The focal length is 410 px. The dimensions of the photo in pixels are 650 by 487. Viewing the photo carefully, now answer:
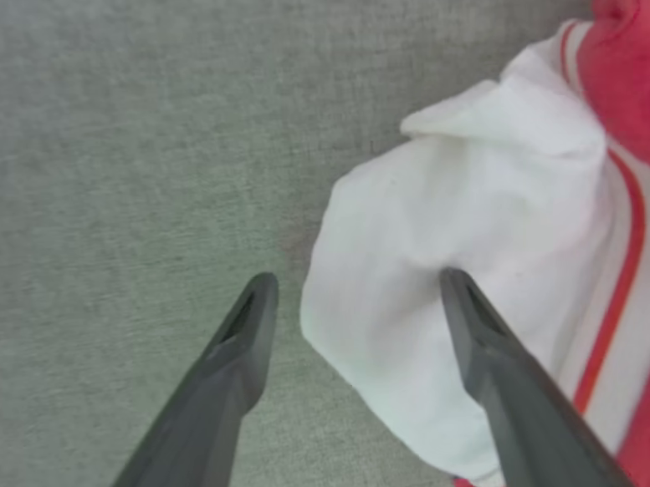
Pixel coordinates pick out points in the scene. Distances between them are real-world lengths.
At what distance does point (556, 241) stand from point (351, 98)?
6.2 centimetres

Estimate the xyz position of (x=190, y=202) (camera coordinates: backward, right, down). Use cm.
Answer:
(-11.0, -3.5, -1.1)

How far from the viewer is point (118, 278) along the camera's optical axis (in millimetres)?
117

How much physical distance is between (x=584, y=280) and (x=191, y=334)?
10.7cm

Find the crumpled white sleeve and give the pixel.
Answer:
(467, 206)

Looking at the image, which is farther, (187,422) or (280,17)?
(280,17)

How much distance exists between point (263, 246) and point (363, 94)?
1.85 inches

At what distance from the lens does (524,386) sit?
0.067m

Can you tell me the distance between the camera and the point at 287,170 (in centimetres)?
10.6

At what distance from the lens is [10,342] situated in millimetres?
124

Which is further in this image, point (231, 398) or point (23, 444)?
point (23, 444)

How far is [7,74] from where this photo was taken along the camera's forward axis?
0.342 feet

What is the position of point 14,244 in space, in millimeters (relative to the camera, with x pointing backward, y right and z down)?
(-116, -83, 0)

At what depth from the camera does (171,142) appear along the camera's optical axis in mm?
106

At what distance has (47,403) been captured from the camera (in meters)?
0.130

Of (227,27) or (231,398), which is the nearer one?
(231,398)

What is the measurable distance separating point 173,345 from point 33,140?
65 millimetres

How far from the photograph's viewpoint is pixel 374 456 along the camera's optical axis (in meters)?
0.135
